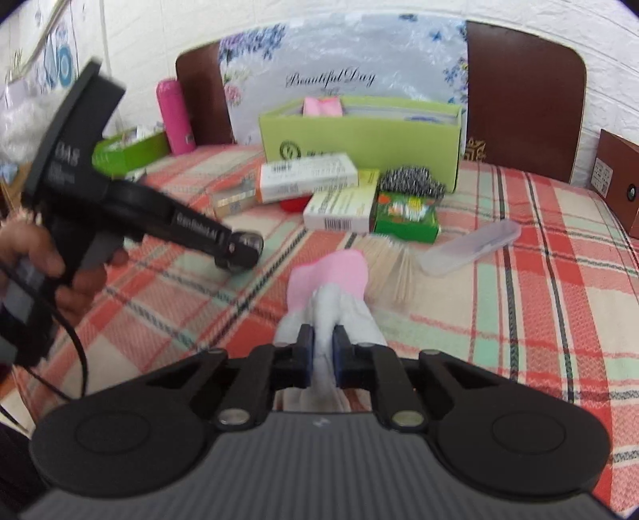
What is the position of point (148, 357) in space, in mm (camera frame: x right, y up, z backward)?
(-132, -76, -193)

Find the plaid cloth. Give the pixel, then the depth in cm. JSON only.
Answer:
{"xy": [519, 280], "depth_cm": 22.4}

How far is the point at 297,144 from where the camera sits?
0.396m

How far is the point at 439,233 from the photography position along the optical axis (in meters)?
0.289

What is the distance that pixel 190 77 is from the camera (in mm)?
573

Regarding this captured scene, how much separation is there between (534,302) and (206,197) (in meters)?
0.424

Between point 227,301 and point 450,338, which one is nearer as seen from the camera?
point 450,338

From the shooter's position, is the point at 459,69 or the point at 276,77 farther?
the point at 276,77

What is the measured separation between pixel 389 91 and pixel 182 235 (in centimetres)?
43.5

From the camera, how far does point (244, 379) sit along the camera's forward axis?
0.073 metres

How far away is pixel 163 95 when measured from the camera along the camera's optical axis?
54.3 cm

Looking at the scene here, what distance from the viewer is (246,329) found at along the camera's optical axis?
0.213 m

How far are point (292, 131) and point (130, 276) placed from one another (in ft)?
0.919

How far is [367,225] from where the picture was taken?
0.286m

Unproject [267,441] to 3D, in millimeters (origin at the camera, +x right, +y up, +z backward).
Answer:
(-10, -35, -49)

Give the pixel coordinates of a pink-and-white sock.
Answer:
[332, 288]

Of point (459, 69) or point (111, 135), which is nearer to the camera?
point (459, 69)

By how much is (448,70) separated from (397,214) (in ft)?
0.987

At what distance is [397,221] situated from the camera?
0.275 meters
